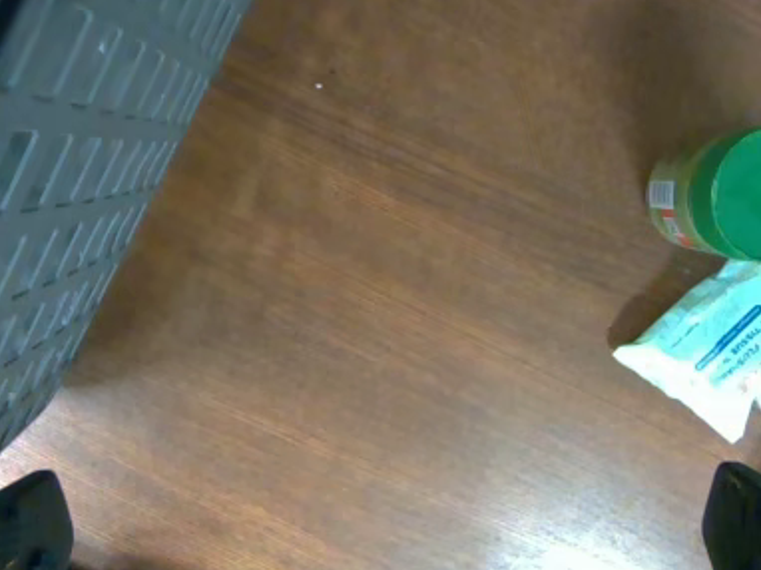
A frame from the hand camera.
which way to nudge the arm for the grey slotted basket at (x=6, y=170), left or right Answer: left
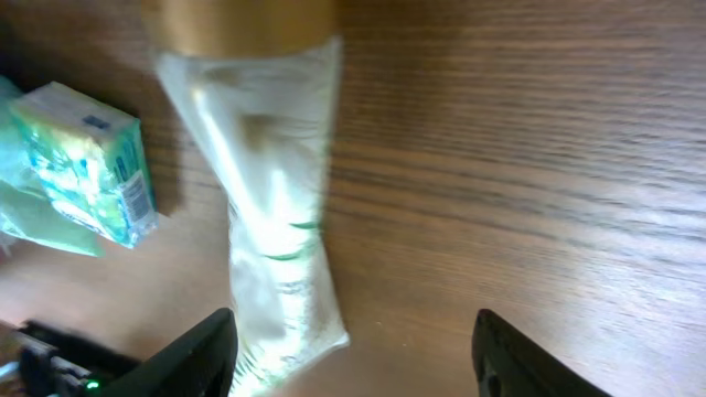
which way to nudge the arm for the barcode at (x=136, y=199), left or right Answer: left
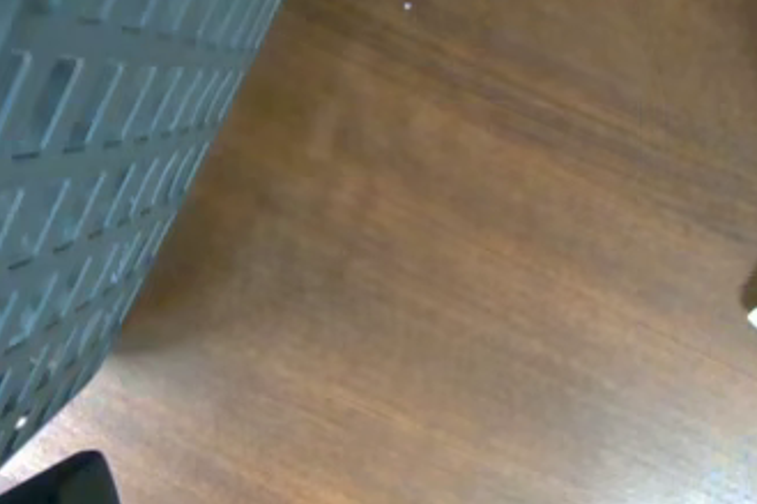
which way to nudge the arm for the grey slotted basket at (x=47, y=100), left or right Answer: left
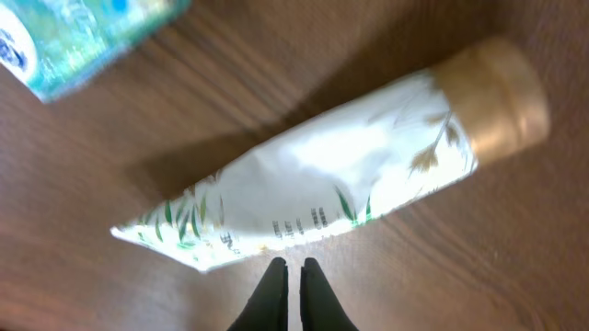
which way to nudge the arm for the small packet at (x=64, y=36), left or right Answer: left
